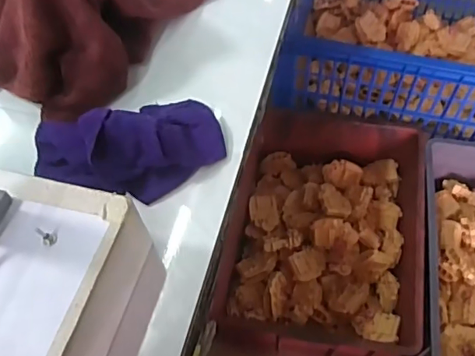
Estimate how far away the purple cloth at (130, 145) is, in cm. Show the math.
Edges: (35, 164), (226, 146)
Physical size ~ 16.7 cm
Size in pixels = sqrt((226 - 35)**2 + (164 - 146)**2) = 192 px
Focal length ~ 490 px
Distance = focal length * physical size / size in pixels = 490 * 16.7 / 192 = 42.6 cm
